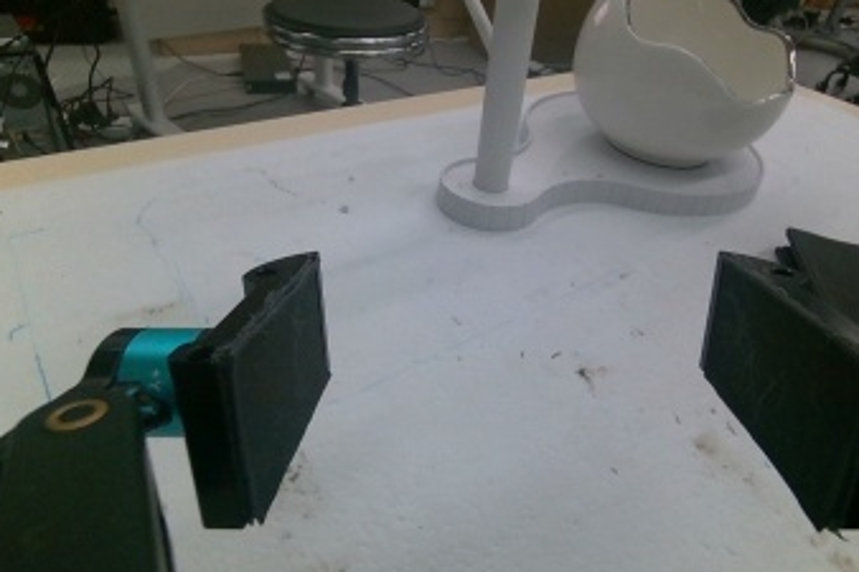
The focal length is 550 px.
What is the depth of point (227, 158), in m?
0.33
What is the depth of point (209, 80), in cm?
201.6
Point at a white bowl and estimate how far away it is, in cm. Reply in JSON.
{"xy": [682, 72], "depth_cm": 29.6}
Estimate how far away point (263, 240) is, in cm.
27.1
